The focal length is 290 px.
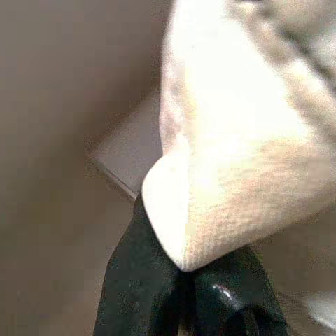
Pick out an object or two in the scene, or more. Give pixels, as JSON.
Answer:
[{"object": "white cloth", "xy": [235, 175]}]

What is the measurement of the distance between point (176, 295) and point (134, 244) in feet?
0.046

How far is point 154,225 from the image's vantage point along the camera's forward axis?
0.067 metres

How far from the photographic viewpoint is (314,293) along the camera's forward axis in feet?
0.270

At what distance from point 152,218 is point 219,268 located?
0.76 inches

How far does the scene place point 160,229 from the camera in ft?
0.210

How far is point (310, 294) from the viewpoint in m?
0.082

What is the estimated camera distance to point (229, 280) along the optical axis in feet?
0.189

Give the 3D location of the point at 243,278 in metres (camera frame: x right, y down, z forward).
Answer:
(0.015, 0.022, 0.058)

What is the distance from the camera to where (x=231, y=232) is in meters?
0.056

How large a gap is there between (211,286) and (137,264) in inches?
0.64

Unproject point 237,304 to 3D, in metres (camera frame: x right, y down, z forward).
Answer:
(0.014, 0.027, 0.056)

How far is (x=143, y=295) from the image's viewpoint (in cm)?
5.8

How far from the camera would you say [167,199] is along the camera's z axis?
66mm
